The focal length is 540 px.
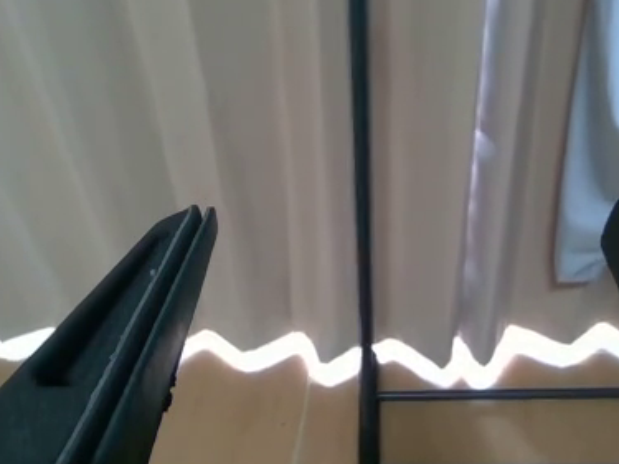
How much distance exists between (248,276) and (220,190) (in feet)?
0.63

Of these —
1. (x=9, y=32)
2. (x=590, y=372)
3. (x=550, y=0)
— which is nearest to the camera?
(x=550, y=0)

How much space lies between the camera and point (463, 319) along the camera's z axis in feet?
3.21

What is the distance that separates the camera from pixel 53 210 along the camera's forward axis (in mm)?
988

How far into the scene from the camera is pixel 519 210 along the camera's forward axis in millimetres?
851

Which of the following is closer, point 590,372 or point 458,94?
point 458,94

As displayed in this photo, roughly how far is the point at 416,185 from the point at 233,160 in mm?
293

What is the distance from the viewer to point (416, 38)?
2.449 feet

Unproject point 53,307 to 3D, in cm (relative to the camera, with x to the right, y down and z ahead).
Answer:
(-51.8, 15.6, 115.1)

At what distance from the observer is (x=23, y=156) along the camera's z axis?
931mm

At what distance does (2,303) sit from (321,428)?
0.70 meters

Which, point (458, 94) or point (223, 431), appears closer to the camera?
point (458, 94)

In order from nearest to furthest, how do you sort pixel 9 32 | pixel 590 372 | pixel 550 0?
pixel 550 0
pixel 9 32
pixel 590 372

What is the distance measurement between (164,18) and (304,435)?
703 millimetres

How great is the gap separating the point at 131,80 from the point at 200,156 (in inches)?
5.79

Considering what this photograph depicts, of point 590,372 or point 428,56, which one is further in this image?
point 590,372

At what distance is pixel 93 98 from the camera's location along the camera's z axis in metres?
0.85

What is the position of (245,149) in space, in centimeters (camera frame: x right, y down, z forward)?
(-10.0, -12.8, 86.2)

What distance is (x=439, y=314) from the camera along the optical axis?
0.98 m

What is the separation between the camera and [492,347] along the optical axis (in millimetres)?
991

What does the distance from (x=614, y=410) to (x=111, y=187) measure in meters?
0.95

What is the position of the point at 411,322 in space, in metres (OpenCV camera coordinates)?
(0.196, 0.176, 1.026)

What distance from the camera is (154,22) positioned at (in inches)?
30.31
